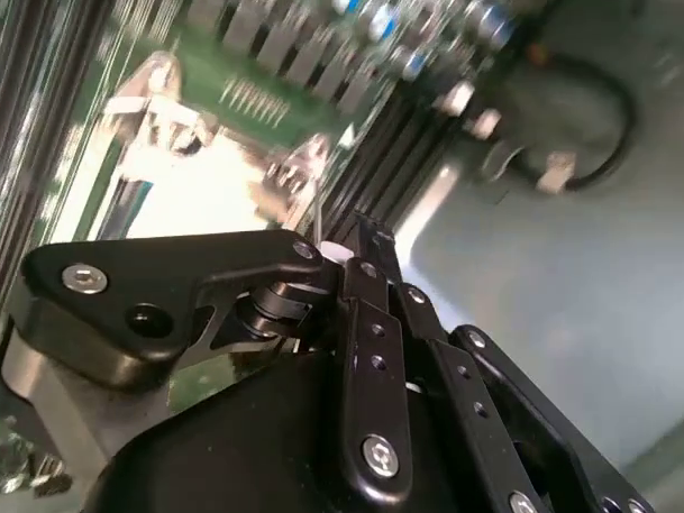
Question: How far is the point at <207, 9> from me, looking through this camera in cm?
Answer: 11.2

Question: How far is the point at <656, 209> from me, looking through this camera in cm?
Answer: 13.7

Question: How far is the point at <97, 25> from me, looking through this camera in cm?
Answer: 10.7

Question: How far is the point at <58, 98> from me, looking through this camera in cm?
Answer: 11.2

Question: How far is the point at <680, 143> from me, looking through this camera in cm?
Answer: 13.4

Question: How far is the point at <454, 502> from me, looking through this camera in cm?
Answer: 6.8

